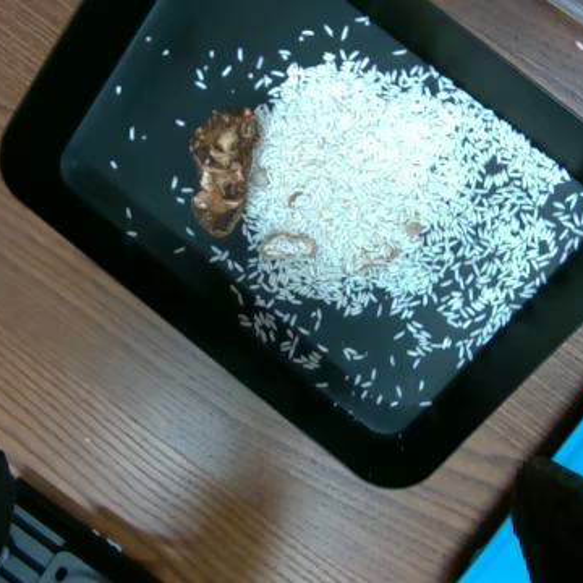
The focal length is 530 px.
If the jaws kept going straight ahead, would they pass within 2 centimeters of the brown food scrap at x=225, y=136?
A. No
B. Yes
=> A
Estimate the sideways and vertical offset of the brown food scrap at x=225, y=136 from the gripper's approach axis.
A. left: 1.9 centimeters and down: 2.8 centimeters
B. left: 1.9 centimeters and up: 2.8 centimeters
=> B
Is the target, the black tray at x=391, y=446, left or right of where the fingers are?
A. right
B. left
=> A
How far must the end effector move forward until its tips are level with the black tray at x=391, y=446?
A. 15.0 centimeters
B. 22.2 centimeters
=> A
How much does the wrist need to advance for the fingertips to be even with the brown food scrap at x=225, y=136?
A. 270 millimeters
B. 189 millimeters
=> B
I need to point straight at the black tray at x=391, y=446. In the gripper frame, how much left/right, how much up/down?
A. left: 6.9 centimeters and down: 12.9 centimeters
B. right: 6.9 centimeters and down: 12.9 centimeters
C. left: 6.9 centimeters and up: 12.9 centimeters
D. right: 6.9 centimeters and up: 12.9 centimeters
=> B
